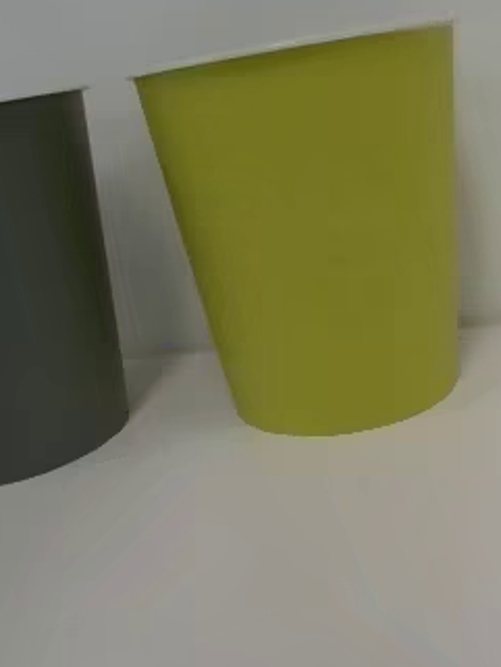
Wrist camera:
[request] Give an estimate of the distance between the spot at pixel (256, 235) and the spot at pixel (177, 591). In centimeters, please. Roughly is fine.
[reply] 20 centimetres
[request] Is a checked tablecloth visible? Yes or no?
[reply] No
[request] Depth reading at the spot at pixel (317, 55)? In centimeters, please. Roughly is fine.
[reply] 41 centimetres
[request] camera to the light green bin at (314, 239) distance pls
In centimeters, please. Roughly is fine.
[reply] 46 centimetres
